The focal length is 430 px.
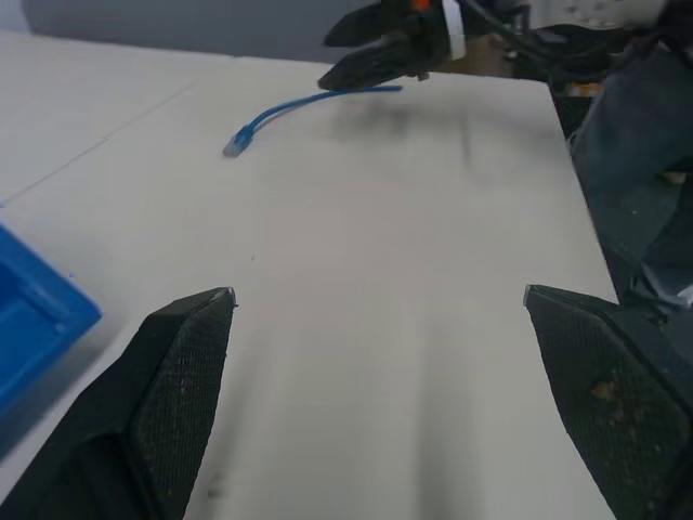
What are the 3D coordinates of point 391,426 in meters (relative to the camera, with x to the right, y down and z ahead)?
(0.018, 0.065, 0.169)

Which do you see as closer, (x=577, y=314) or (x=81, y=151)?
(x=577, y=314)

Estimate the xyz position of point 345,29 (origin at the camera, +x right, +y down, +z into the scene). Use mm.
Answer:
(-1, -184, 336)

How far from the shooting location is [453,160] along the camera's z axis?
13.04 inches

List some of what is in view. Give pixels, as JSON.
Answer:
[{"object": "cable", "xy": [308, 100]}]

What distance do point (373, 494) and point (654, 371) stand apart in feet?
0.379

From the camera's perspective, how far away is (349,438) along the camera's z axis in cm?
16.4

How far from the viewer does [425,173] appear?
12.47 inches

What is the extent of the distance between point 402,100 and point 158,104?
23.3 cm

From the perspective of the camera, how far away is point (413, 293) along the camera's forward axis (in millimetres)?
222

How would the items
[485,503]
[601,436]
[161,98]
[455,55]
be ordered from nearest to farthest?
1. [601,436]
2. [485,503]
3. [455,55]
4. [161,98]

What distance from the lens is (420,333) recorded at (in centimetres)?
20.3

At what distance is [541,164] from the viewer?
13.08 inches

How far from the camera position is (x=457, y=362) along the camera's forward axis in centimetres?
19.1

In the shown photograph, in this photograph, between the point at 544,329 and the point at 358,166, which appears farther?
the point at 358,166

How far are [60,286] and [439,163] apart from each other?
0.261 meters

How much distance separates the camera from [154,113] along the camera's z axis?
0.385 m

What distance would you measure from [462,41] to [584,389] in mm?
274
